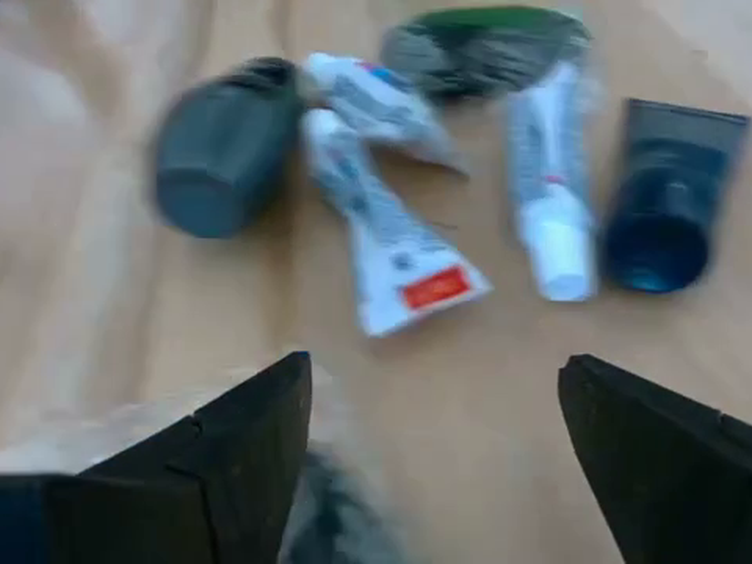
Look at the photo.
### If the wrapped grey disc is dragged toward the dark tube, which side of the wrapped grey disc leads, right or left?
Right.

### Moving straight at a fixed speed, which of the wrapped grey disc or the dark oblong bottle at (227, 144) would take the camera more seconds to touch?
The wrapped grey disc.

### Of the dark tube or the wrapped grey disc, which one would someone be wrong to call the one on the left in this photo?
The dark tube.

